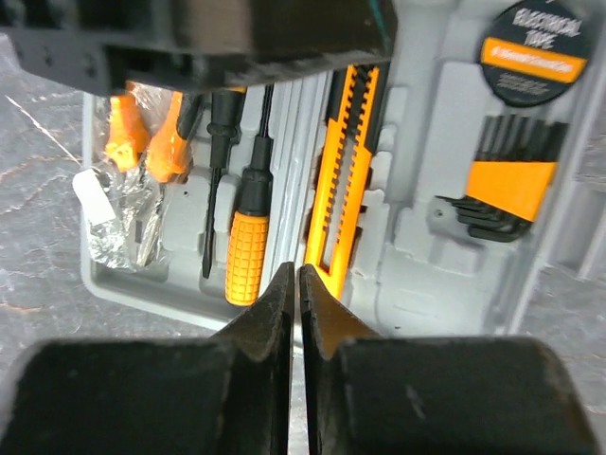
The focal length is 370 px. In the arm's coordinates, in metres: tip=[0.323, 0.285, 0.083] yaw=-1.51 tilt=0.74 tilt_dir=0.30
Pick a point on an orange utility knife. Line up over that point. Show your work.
Orange utility knife: at (358, 87)
Spot straight below the gripper: (315, 247)
Error right in the picture: about 0.021 m
Error up in the picture: about 0.079 m
Picture right, in the arm's axes = (cos(yaw), sin(yaw)) = (cos(-1.51), sin(-1.51)) = (0.061, -0.998)
Picture up, in the arm's axes = (-sin(yaw), cos(yaw)) = (0.998, 0.061)
Move = error right * picture right + error up * picture up = 0.021 * (0.061, -0.998) + 0.079 * (0.998, 0.061) = (0.080, -0.016) m
Target = tip + move = (0.323, 0.285) + (0.080, -0.016) = (0.403, 0.269) m
Length of the move = sqrt(0.080^2 + (-0.016)^2) = 0.082 m
Lined up before moving (within 0.02 m)? 0.082 >= 0.02, so no
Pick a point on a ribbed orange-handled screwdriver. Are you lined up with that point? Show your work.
Ribbed orange-handled screwdriver: at (251, 218)
Spot straight below the gripper: (315, 247)
Error right in the picture: about -0.035 m
Error up in the picture: about 0.015 m
Picture right, in the arm's axes = (cos(yaw), sin(yaw)) = (cos(-1.51), sin(-1.51)) = (0.061, -0.998)
Picture up, in the arm's axes = (-sin(yaw), cos(yaw)) = (0.998, 0.061)
Move = error right * picture right + error up * picture up = -0.035 * (0.061, -0.998) + 0.015 * (0.998, 0.061) = (0.013, 0.036) m
Target = tip + move = (0.323, 0.285) + (0.013, 0.036) = (0.336, 0.321) m
Length of the move = sqrt(0.013^2 + 0.036^2) = 0.038 m
Lined up (within 0.02 m)? 0.038 >= 0.02, so no
